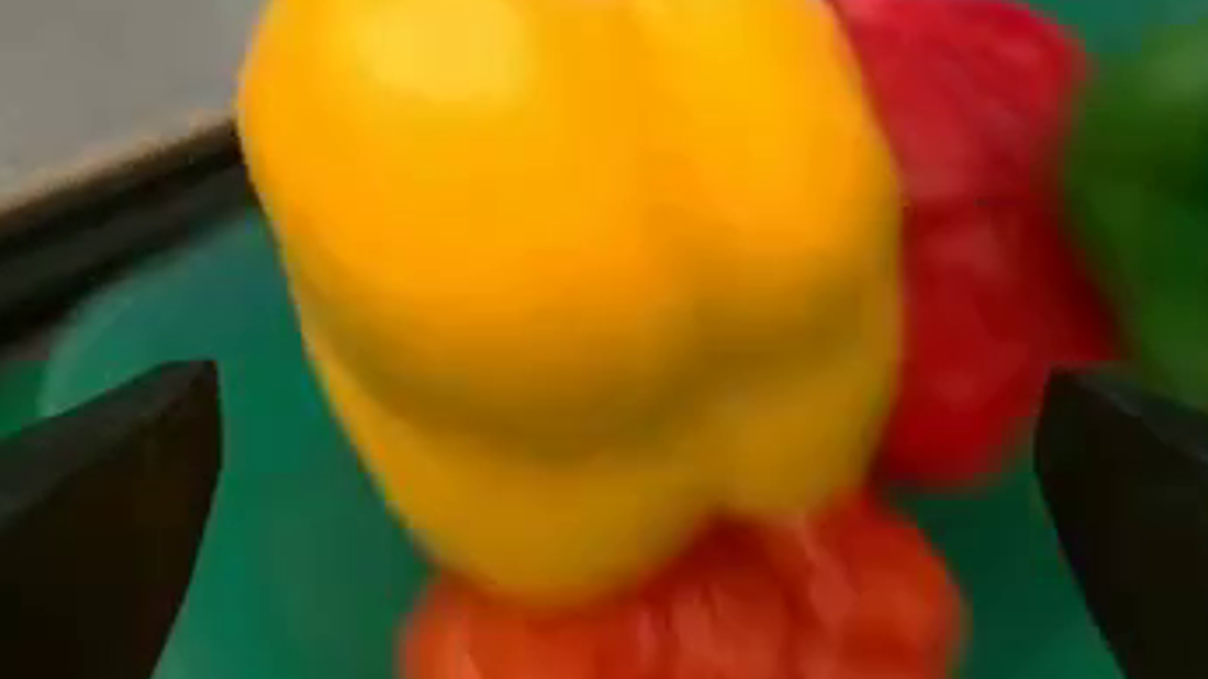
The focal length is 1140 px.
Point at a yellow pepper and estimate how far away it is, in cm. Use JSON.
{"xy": [575, 176], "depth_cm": 9.0}
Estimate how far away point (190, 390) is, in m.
0.096
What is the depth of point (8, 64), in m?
1.240
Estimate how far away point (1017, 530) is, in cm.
20.3
